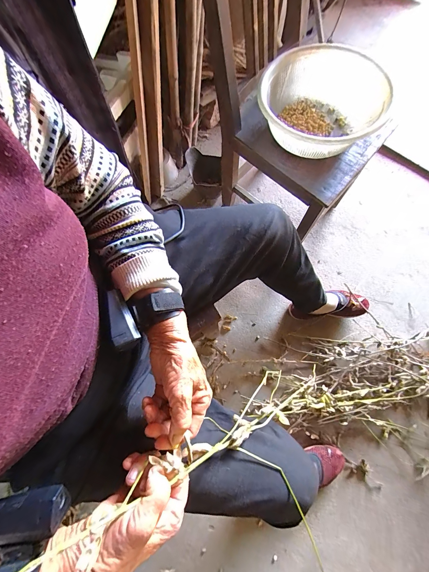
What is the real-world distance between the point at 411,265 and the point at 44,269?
1.041 metres

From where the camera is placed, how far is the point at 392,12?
3.858 feet

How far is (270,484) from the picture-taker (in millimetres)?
294

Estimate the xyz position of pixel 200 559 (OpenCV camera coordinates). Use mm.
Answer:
(-36, 706, 631)

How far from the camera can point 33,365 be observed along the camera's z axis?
0.621 ft

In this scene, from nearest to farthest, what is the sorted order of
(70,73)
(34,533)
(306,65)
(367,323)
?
(34,533), (70,73), (306,65), (367,323)

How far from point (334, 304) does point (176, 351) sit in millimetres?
605

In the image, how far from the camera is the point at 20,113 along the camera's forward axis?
19.0cm

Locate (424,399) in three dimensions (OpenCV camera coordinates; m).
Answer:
(0.603, 0.325, 0.703)

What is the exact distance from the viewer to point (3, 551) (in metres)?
0.210

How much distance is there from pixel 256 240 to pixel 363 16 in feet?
5.367

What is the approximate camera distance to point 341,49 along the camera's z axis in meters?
0.564

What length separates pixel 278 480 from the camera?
0.975 ft

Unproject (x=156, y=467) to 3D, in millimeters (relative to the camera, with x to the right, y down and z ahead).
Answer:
(-59, 185, 249)

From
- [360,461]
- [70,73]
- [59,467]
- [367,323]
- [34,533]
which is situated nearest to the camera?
[34,533]

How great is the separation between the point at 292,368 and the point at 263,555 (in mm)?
470

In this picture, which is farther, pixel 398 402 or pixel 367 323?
pixel 367 323

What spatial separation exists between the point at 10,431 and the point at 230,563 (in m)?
0.775

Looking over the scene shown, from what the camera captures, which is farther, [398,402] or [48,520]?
[398,402]

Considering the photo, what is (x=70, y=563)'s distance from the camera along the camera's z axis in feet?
0.693

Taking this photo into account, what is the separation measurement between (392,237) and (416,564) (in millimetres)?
925

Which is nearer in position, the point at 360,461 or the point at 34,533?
the point at 34,533

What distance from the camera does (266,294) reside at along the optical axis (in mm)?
820
